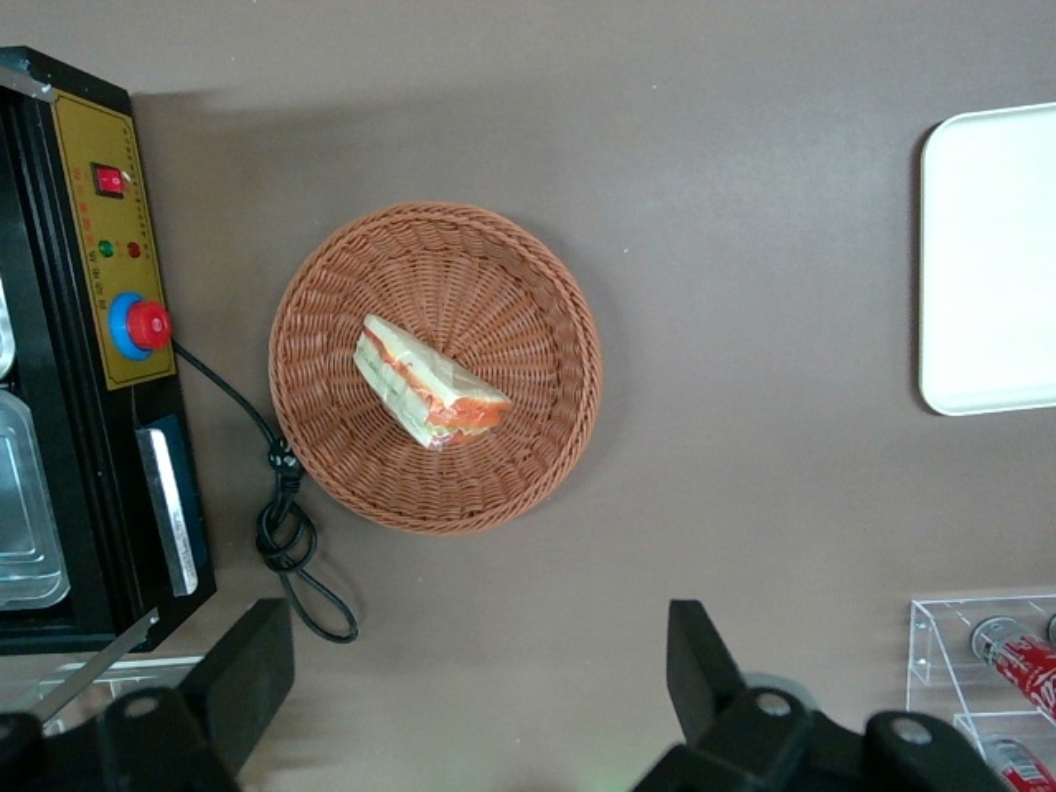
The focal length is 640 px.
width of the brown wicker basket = 0.289 metres
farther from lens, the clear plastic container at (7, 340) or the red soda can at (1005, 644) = the red soda can
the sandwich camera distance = 0.489 metres
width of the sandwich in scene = 0.068 metres
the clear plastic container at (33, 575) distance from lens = 0.555 metres
